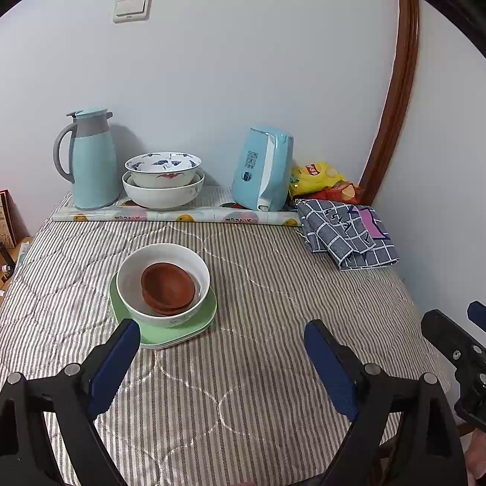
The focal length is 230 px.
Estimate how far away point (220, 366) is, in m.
0.288
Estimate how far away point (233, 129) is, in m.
0.554
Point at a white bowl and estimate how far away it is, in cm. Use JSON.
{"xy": [132, 288], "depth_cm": 29.1}
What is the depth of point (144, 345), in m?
0.272
